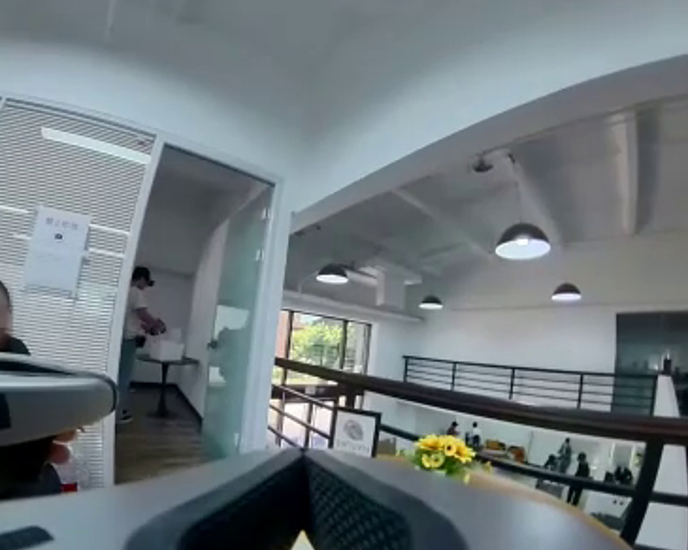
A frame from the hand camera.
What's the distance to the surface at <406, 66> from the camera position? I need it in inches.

57.4 in.

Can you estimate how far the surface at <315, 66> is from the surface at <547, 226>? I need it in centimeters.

I get 378.8 cm.

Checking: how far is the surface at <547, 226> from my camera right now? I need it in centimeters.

It's 388.4 cm away.

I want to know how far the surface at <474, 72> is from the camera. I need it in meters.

1.120 m from the camera.

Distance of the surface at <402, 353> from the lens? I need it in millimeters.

I'd say 6426 mm.

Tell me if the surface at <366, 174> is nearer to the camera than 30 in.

No

